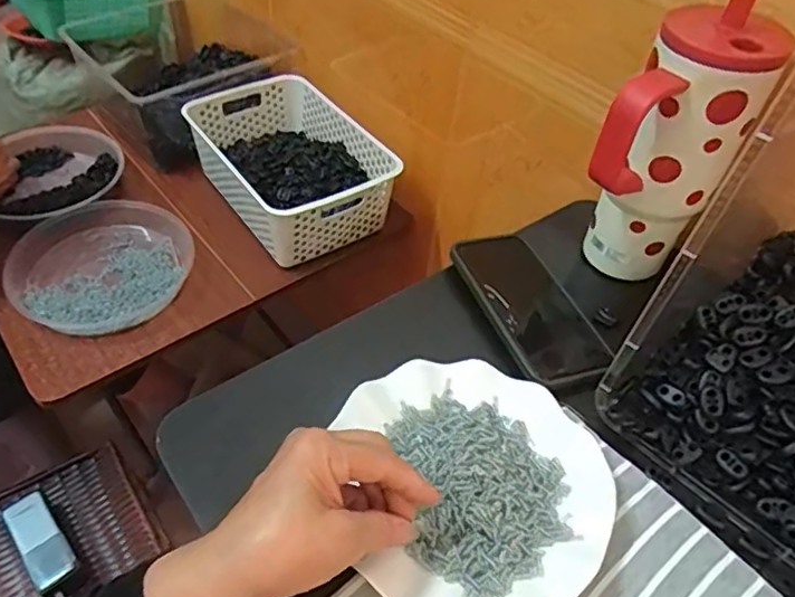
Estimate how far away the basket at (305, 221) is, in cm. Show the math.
Opposite edges: (237, 86), (361, 239)
Physical size: about 29.1 cm
Size in the image = sqrt((361 - 237)^2 + (239 - 86)^2) = 197 px
Focal length: about 630 px
Distance = focal length * physical size / size in the image = 630 * 29.1 / 197 = 93.1 cm
